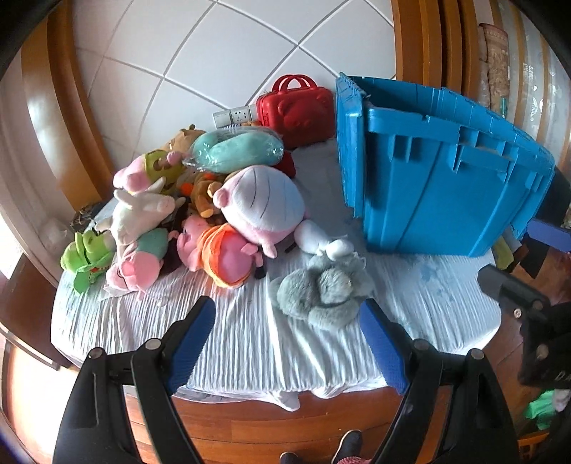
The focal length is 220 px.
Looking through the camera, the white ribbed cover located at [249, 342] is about 33.3 cm away.
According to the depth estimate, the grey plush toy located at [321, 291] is 31.5 cm from the camera.
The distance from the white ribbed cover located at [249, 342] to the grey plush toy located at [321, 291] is 14.8 cm.
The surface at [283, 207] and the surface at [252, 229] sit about 6.5 cm from each other.
